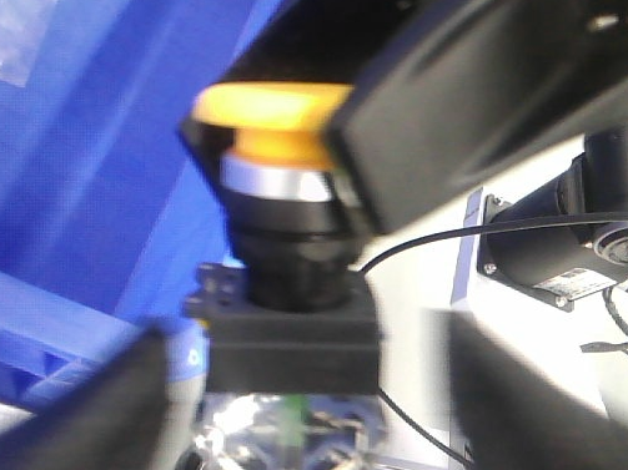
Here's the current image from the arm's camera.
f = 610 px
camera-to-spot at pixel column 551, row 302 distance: 515 mm
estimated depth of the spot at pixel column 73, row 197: 369 mm
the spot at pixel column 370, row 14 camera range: 134 mm
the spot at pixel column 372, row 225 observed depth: 104 mm
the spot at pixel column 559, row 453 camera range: 78 mm
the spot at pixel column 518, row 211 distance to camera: 486 mm
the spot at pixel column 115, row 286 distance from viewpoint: 365 mm
